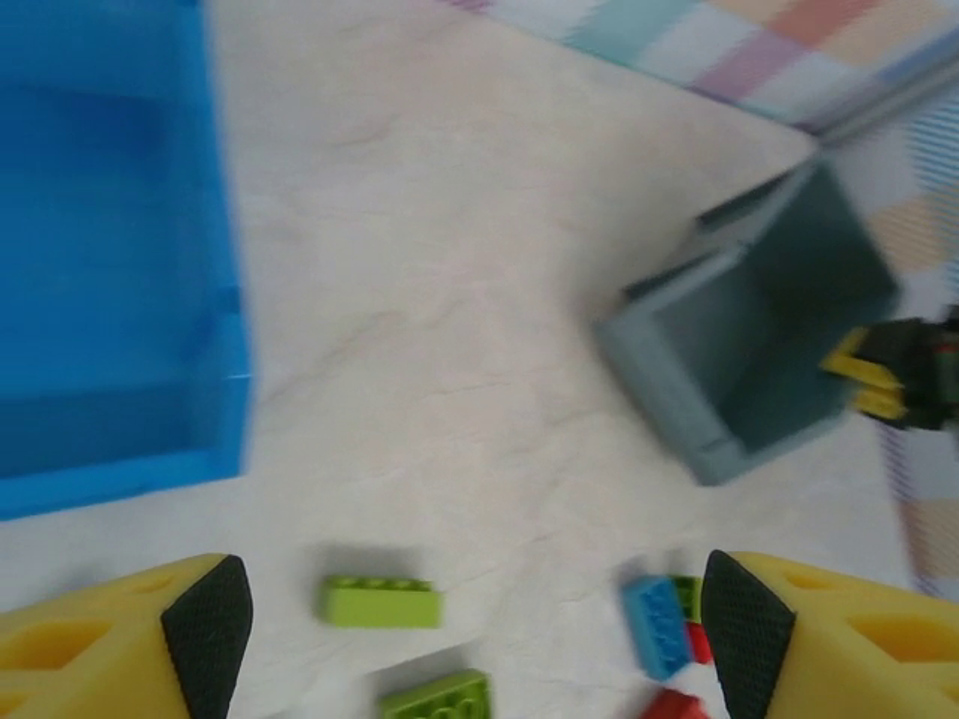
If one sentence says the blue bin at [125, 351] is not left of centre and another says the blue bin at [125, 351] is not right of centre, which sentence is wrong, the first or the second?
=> the first
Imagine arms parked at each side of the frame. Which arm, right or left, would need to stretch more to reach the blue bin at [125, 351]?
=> right
